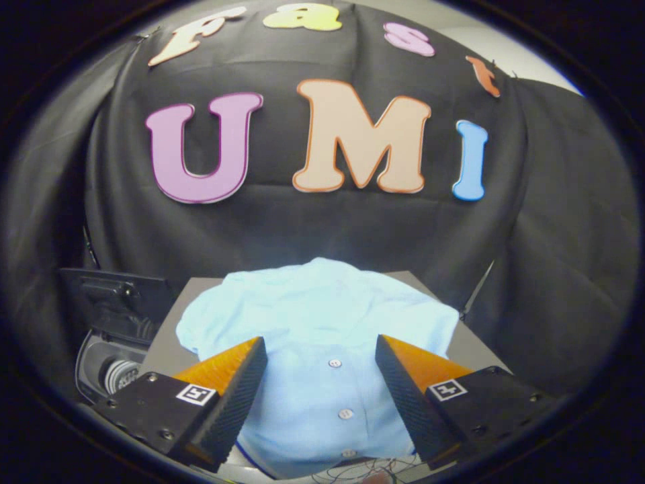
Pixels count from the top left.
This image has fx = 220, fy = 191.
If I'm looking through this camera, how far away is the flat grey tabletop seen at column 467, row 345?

0.190 m

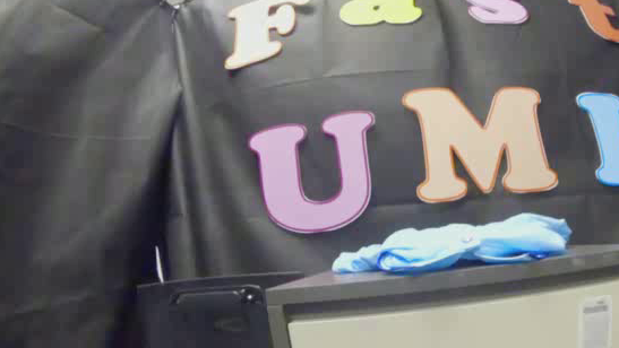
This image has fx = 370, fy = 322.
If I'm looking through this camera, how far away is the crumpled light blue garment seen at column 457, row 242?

0.282 m

